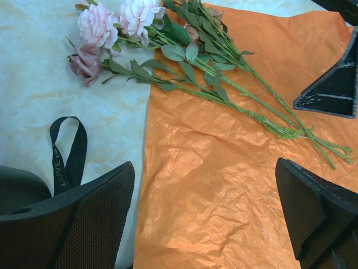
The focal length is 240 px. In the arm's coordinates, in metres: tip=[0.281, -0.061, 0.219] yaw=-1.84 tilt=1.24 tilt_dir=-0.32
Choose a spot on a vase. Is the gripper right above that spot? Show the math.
Vase: pixel (0, 182)
Spot straight below the gripper: (186, 199)
Error right in the image ≈ -0.185 m
Error up in the image ≈ 0.003 m
Image right, in the arm's axes = (cos(yaw), sin(yaw)) = (cos(-1.84), sin(-1.84)) = (-0.266, -0.964)
Image up, in the arm's axes = (-sin(yaw), cos(yaw)) = (0.964, -0.266)
Move = error right × image right + error up × image up = -0.185 × (-0.266, -0.964) + 0.003 × (0.964, -0.266) = (0.052, 0.178) m
Target = tip + move = (0.281, -0.061) + (0.052, 0.178) = (0.333, 0.117) m
Length of the move = √(0.052² + 0.178²) = 0.185 m
Lined up (within 0.02 m)? 0.185 ≥ 0.02, so no
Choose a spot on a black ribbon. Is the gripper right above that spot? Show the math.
Black ribbon: pixel (70, 151)
Spot straight below the gripper: (186, 199)
Error right in the image ≈ -0.159 m
Error up in the image ≈ 0.059 m
Image right, in the arm's axes = (cos(yaw), sin(yaw)) = (cos(-1.84), sin(-1.84)) = (-0.266, -0.964)
Image up, in the arm's axes = (-sin(yaw), cos(yaw)) = (0.964, -0.266)
Move = error right × image right + error up × image up = -0.159 × (-0.266, -0.964) + 0.059 × (0.964, -0.266) = (0.099, 0.138) m
Target = tip + move = (0.281, -0.061) + (0.099, 0.138) = (0.380, 0.077) m
Length of the move = √(0.099² + 0.138²) = 0.170 m
Lined up (within 0.02 m)? 0.170 ≥ 0.02, so no
